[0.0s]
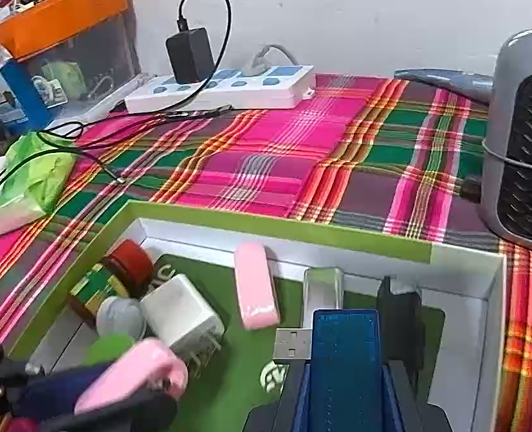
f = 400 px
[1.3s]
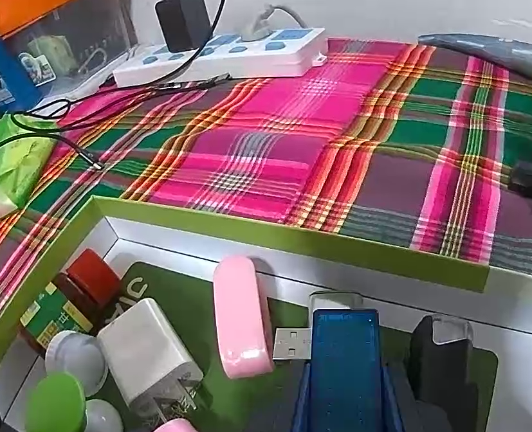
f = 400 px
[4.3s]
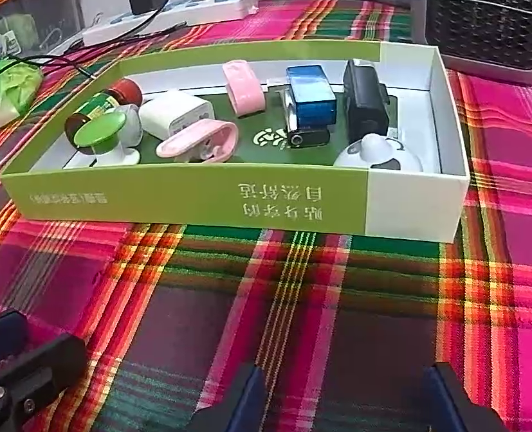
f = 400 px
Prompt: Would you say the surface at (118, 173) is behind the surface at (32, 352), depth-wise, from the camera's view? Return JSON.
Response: {"estimate": true}

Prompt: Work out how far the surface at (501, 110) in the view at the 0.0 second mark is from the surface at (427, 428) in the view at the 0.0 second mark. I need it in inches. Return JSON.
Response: {"estimate_in": 6.5}

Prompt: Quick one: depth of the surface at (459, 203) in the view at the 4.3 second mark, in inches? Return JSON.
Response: {"estimate_in": 5.3}

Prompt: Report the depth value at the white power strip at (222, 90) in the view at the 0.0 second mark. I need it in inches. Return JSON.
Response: {"estimate_in": 17.3}

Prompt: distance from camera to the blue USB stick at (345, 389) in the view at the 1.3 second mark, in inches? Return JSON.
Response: {"estimate_in": 4.2}

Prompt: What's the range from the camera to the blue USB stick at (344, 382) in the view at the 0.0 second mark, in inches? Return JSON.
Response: {"estimate_in": 4.2}

